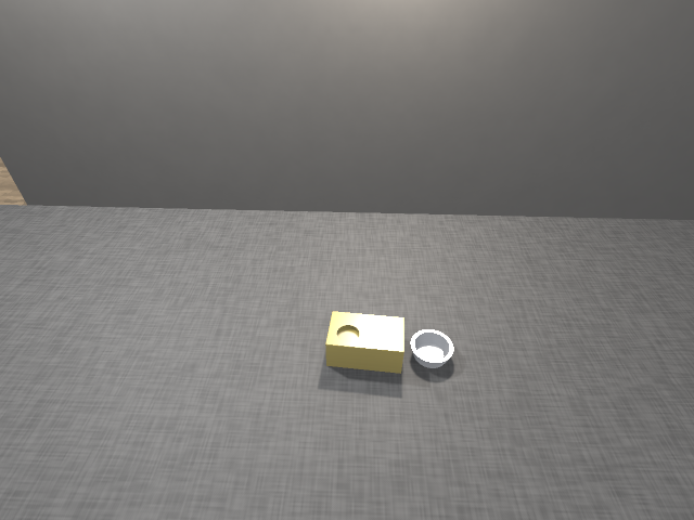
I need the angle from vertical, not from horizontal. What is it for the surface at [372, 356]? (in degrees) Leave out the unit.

0

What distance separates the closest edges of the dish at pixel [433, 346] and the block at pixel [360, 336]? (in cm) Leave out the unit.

1.0

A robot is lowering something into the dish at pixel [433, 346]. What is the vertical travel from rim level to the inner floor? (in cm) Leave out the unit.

1.5

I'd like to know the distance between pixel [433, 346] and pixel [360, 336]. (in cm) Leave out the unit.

10.3

